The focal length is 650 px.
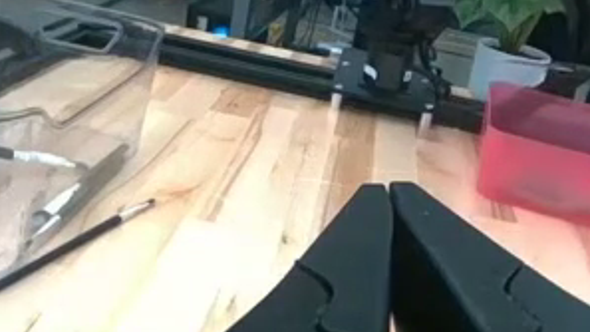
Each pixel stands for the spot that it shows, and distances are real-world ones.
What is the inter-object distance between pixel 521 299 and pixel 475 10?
2.618 feet

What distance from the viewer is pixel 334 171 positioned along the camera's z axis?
0.623 m

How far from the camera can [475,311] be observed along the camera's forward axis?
2.55 inches

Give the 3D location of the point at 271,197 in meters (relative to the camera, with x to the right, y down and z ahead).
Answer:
(-0.019, 0.026, 0.554)

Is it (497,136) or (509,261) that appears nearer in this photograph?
(509,261)

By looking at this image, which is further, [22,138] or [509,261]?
[22,138]

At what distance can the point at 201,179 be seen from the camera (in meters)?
0.565

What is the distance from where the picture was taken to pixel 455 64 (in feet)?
2.852

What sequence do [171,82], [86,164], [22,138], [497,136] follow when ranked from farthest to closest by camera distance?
[171,82] → [497,136] → [86,164] → [22,138]

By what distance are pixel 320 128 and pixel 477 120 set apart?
216 millimetres

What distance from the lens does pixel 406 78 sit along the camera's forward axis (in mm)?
800

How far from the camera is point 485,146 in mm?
605

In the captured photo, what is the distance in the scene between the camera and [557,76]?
764 millimetres

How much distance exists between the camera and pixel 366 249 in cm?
8.0

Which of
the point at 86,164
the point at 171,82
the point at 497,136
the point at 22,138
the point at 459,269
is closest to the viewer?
the point at 459,269

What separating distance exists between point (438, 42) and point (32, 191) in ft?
1.951

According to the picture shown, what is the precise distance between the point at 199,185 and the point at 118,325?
0.187m

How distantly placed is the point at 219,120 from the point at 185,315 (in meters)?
0.331

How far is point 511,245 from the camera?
0.545 m

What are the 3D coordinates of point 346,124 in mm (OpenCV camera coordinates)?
(61, -49, 748)

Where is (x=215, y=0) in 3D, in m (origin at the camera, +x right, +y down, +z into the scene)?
(-0.415, -0.867, 3.346)

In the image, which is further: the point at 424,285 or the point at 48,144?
the point at 48,144

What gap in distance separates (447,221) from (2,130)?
13.80 inches
